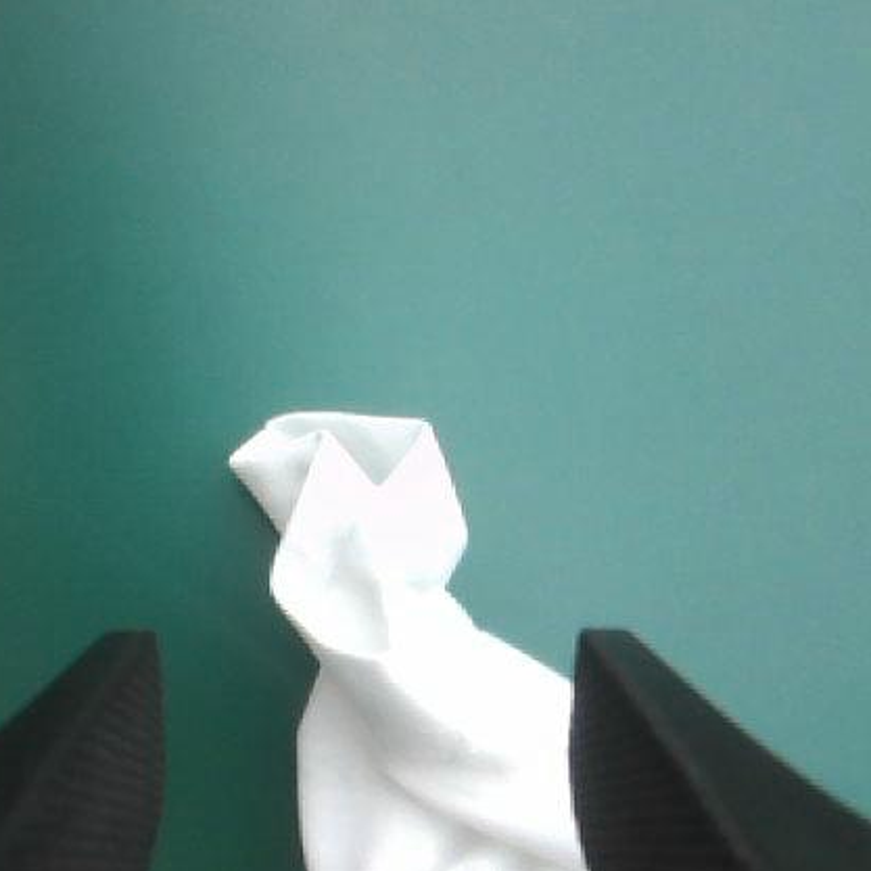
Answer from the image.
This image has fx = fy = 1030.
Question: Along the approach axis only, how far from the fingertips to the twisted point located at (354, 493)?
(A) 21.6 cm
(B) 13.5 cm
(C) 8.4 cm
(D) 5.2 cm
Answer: (C)

